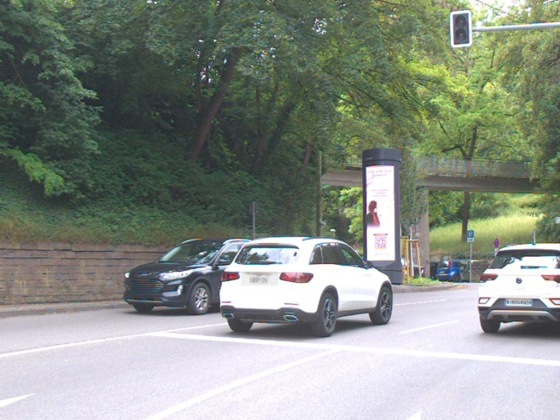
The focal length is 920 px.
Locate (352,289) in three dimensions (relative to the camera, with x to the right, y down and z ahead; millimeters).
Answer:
(1316, 1378, 16586)

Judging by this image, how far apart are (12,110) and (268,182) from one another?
12.0 m

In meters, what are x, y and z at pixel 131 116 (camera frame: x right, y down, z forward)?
(-5.15, -3.06, 31.93)

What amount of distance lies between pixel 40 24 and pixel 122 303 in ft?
23.3

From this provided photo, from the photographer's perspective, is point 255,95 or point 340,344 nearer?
point 340,344

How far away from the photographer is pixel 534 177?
193ft

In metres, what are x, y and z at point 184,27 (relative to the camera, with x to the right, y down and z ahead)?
(-2.56, -4.67, 24.79)

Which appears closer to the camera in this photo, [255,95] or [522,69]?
[255,95]

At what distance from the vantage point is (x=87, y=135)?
25.3m

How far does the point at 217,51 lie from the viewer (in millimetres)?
23782

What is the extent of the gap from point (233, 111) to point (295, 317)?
818 inches

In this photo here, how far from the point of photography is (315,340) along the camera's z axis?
15.1 m

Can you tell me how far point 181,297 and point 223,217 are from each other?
435 inches

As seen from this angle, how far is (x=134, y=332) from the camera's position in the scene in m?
15.8

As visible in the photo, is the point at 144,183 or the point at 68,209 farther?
the point at 144,183

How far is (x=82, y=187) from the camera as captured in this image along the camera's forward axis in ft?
90.4

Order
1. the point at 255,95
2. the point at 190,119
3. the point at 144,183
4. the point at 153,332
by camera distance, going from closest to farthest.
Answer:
the point at 153,332 → the point at 144,183 → the point at 190,119 → the point at 255,95

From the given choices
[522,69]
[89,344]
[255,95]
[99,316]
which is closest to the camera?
[89,344]

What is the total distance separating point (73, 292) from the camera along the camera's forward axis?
2482 cm

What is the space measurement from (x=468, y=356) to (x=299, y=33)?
14.5 meters

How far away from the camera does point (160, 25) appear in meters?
24.5

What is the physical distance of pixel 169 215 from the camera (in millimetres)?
28822

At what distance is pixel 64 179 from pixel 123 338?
36.0 ft
